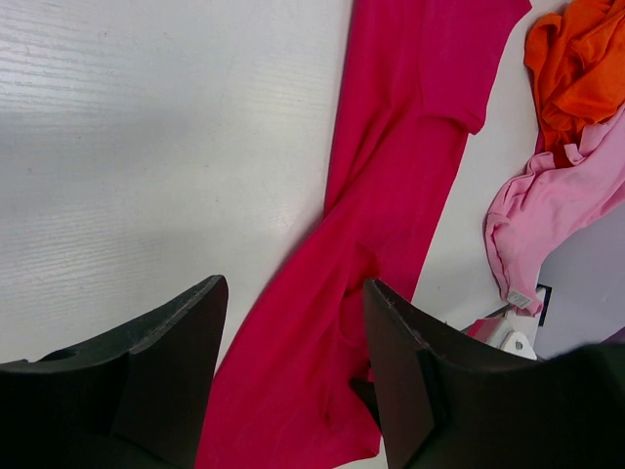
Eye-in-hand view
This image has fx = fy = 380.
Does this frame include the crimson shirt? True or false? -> true
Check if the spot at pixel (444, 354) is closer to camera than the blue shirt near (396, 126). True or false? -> no blue shirt in view
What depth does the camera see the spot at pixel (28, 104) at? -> ~195 millimetres
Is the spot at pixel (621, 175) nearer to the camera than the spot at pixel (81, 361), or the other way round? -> the spot at pixel (81, 361)
